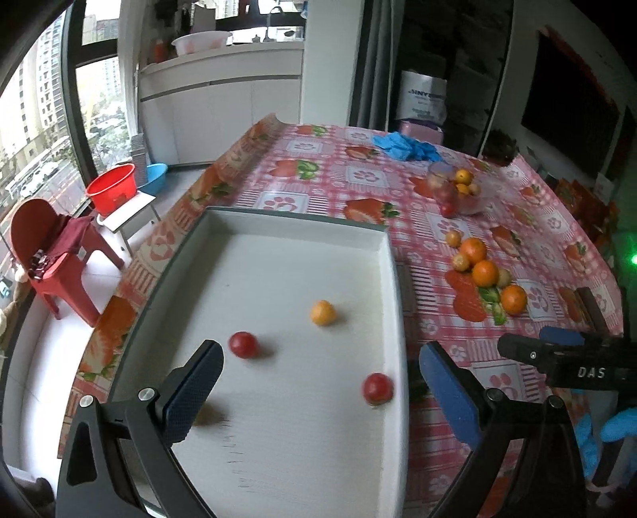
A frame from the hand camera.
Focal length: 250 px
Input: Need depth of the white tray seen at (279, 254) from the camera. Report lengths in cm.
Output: Approximately 26.3 centimetres
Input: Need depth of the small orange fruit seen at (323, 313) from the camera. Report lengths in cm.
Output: Approximately 20.0 centimetres
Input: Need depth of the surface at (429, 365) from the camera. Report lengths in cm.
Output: Approximately 9.5 centimetres
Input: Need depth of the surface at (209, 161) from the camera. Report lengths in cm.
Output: Approximately 145.0 centimetres
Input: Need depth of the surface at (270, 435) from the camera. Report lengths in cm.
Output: Approximately 14.5 centimetres
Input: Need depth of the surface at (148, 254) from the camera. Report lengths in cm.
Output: Approximately 21.3 centimetres
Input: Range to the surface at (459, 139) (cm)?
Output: Approximately 146.9 centimetres
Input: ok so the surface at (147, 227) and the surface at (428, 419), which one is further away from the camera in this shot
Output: The surface at (147, 227)
